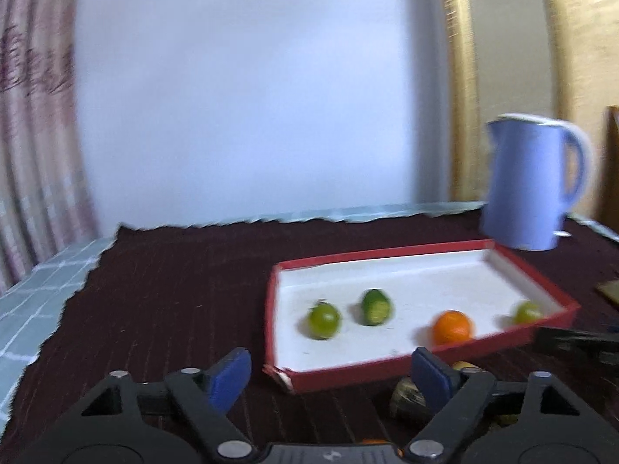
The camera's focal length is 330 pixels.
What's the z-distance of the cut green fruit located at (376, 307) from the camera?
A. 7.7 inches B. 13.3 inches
B. 13.3 inches
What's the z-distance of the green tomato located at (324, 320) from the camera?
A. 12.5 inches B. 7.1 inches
A. 12.5 inches
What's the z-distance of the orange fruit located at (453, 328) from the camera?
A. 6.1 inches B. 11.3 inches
B. 11.3 inches
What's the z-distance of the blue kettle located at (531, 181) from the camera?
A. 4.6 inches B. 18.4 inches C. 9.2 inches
B. 18.4 inches
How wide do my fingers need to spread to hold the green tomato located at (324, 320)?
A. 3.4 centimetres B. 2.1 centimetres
A. 3.4 centimetres
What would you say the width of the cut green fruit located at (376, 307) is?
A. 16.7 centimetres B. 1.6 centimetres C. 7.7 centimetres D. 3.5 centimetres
D. 3.5 centimetres
